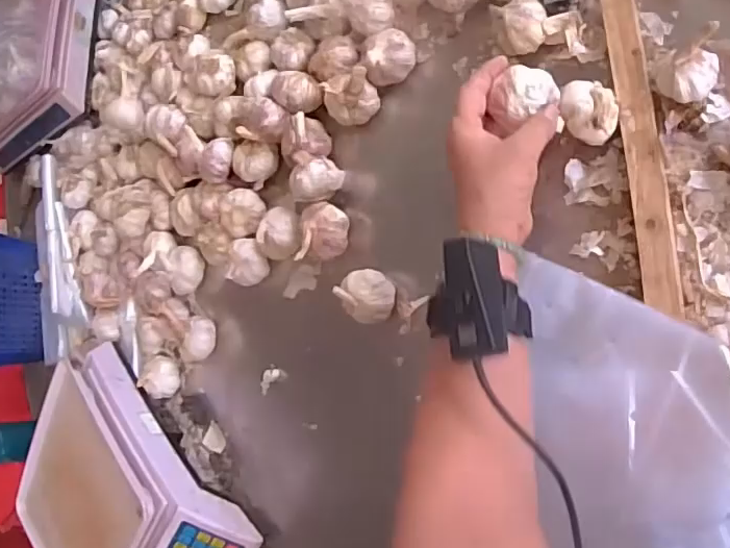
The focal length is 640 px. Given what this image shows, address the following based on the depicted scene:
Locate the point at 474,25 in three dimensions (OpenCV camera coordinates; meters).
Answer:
(0.096, -0.231, 0.558)

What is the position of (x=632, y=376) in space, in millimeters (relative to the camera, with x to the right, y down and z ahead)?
(186, 76, 421)

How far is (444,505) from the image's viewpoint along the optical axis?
0.351 m

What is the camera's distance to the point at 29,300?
0.898 meters

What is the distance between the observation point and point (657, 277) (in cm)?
43.5

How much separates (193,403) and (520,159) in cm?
52.5

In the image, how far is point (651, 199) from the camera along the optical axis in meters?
0.437

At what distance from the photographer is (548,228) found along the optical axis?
0.505 meters

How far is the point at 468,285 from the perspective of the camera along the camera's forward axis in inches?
14.35

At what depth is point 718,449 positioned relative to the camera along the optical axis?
14.39 inches

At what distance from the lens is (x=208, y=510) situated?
0.647 m

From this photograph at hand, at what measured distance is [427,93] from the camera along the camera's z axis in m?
0.598

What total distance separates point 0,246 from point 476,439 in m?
0.799

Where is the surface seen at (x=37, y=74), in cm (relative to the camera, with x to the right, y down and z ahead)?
(-48.4, -25.8, 79.5)
